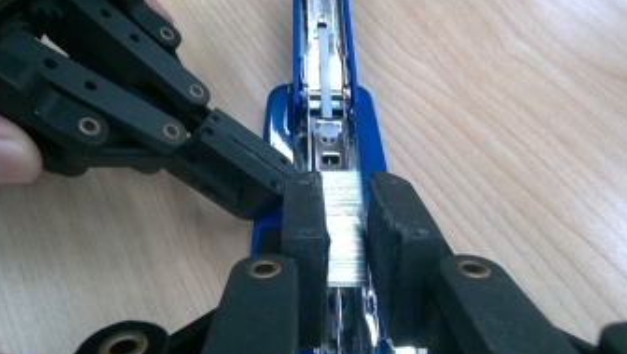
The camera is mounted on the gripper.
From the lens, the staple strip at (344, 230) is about 10 cm away.
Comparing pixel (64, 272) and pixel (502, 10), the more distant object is pixel (502, 10).
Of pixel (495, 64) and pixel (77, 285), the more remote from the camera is pixel (495, 64).
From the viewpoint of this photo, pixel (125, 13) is 13 cm away.
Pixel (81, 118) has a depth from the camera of 10 cm.
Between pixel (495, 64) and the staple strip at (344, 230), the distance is 17 cm.
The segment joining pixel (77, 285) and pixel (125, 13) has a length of 10 cm.
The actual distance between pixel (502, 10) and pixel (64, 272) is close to 26 cm.
